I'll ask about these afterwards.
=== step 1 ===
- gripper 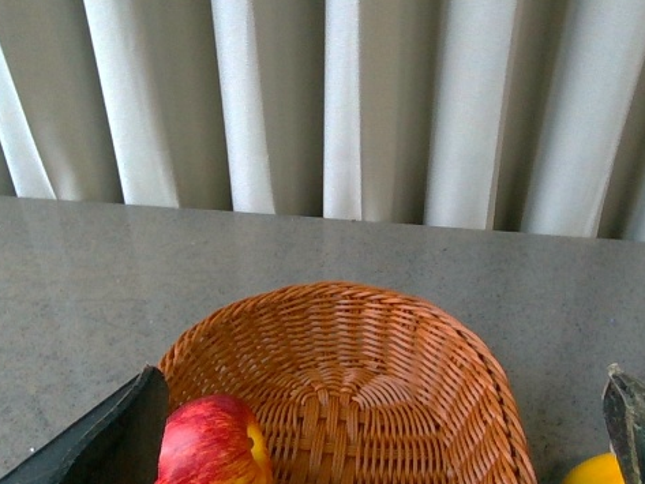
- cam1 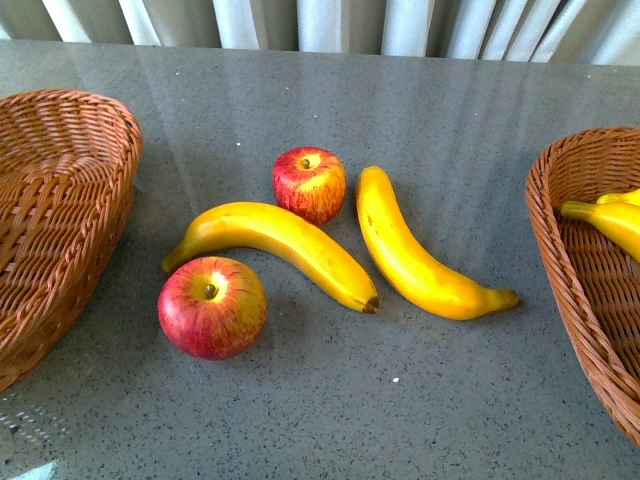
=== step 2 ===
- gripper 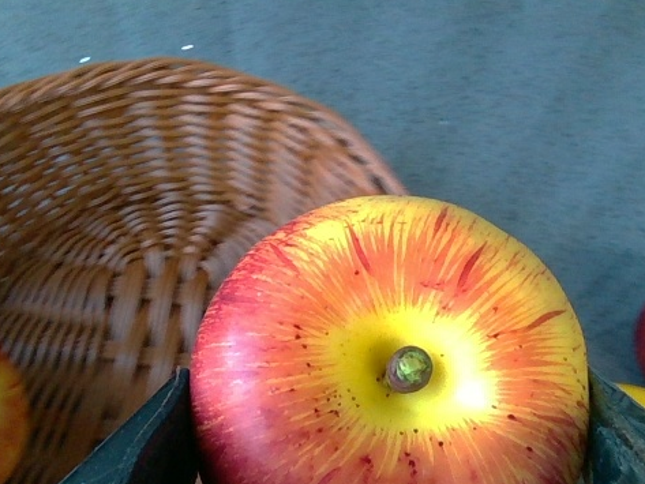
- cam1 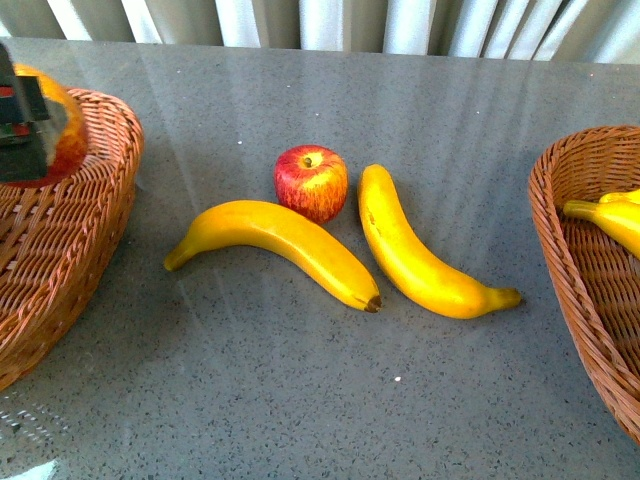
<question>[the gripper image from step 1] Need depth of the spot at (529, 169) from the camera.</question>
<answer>67.4cm</answer>
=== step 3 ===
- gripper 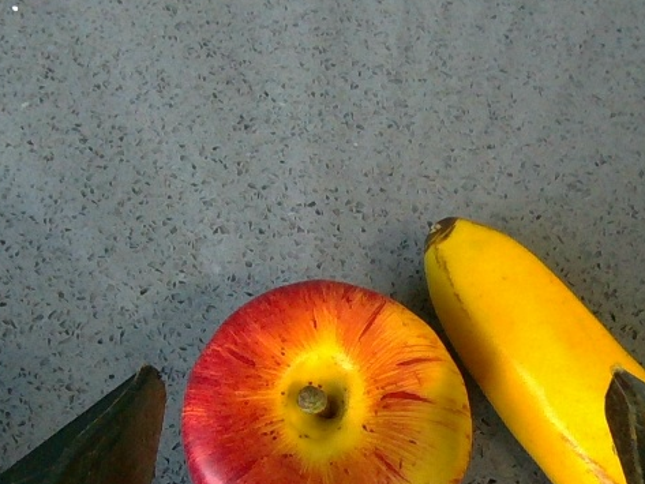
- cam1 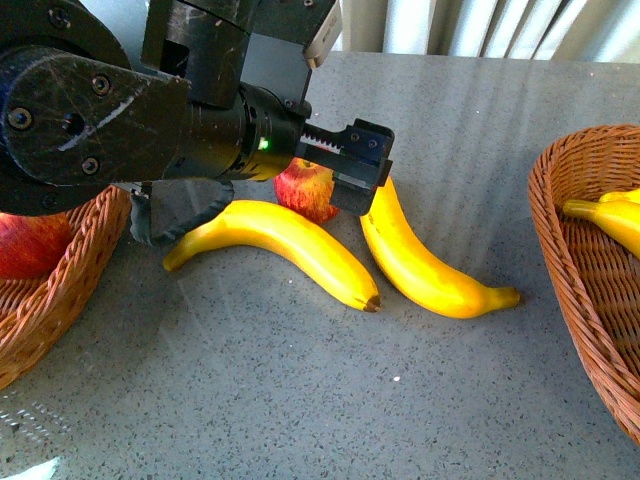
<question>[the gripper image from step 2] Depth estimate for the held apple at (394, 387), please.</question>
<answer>8.3cm</answer>
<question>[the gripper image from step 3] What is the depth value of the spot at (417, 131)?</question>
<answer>22.5cm</answer>
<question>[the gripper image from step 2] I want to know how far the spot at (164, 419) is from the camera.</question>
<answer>7.9cm</answer>
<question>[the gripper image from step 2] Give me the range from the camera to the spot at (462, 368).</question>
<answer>8.3cm</answer>
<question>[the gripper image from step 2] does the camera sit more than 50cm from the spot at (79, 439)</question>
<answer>no</answer>
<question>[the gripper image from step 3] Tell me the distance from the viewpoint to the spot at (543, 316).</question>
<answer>15.0cm</answer>
